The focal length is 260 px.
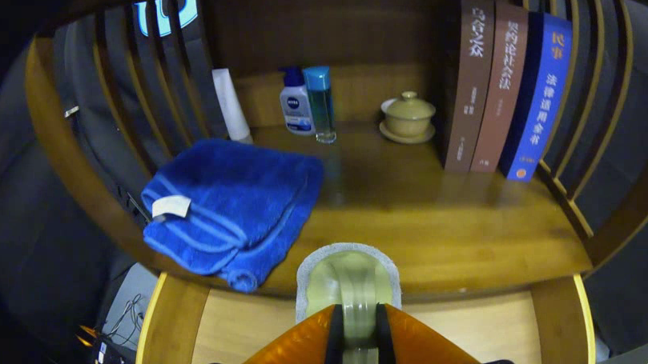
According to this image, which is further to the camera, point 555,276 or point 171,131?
point 171,131

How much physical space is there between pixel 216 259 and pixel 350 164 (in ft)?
0.753

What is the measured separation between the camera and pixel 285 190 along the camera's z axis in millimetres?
265

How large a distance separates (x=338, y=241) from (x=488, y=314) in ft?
0.770

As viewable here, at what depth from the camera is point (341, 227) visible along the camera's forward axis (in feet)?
0.898

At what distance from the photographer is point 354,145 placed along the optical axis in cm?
40.6

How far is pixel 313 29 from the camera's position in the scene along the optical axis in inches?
14.06

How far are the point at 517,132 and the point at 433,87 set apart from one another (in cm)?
18.9

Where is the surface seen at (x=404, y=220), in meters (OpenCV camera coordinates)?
(0.086, 0.047, 0.268)

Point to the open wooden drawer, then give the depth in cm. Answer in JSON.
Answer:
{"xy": [483, 331], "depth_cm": 23.4}

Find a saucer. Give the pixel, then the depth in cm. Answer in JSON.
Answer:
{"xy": [403, 140], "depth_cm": 37.7}

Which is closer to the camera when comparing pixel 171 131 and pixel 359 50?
pixel 171 131

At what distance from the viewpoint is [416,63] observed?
37.0 centimetres

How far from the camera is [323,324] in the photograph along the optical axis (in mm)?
108

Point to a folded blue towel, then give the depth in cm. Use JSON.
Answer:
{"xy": [227, 211], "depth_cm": 23.8}

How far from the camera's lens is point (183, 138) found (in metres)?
0.346

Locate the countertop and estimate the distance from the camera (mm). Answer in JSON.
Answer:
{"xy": [419, 211], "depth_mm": 274}

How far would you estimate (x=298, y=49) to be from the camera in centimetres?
38.7

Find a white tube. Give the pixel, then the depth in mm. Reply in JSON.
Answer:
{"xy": [231, 105], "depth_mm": 387}

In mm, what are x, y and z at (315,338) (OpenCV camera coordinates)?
(-6, 77, 94)

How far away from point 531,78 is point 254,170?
0.330 meters

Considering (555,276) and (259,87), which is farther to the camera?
(259,87)
